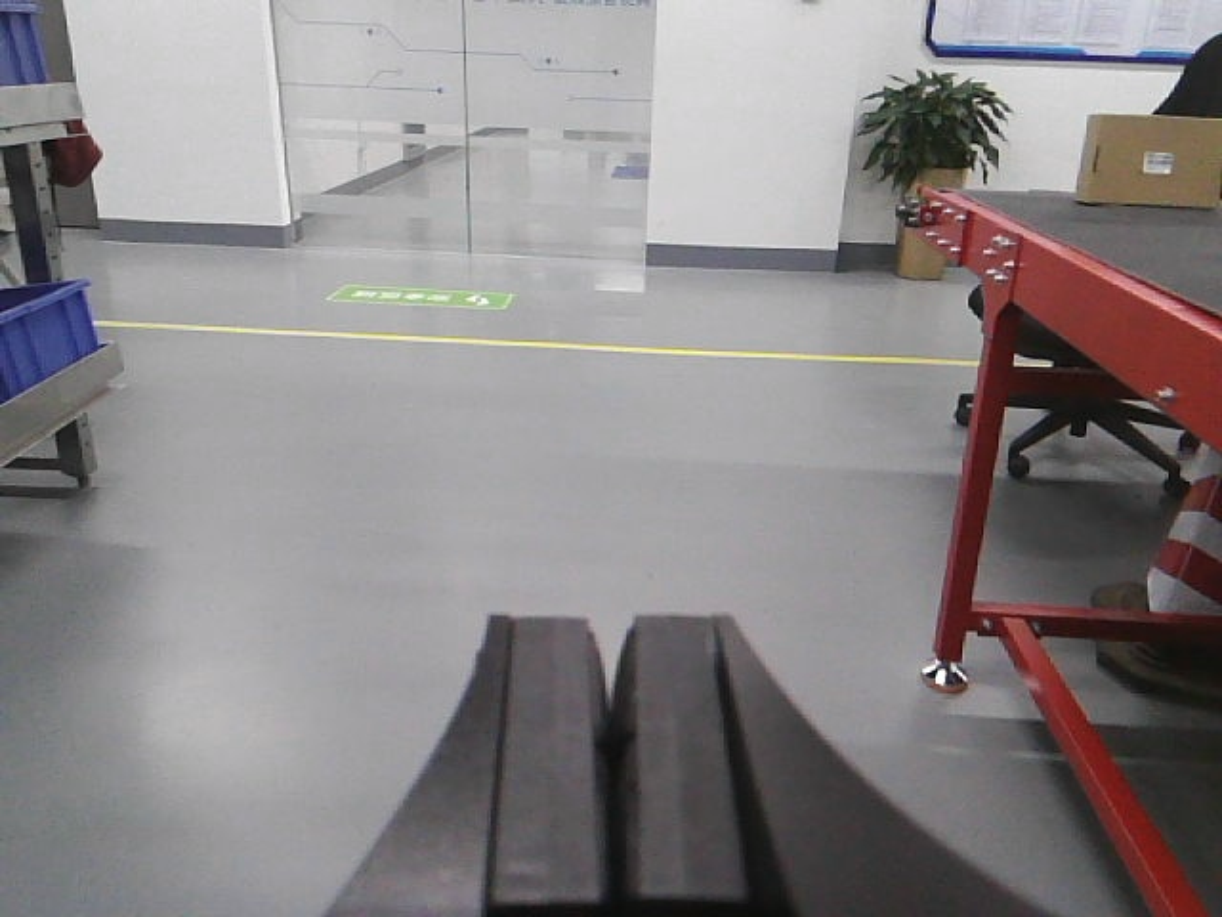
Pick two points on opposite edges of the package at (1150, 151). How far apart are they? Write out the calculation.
Physical size ≈ 14.6 cm
Opposite edges: (1148, 203), (1152, 115)
Size in pixels = √((1152 - 1148)² + (203 - 115)²) = 88 px
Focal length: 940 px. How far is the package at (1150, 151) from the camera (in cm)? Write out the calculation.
Depth = focal length × physical size / size in pixels = 940 × 14.6 / 88 = 156.0 cm
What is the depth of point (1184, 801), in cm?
136.8
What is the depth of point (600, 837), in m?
0.08
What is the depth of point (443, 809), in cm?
8.4
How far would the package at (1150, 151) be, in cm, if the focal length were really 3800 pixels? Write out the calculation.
Depth = focal length × physical size / size in pixels = 3800 × 14.6 / 88 = 630.5 cm
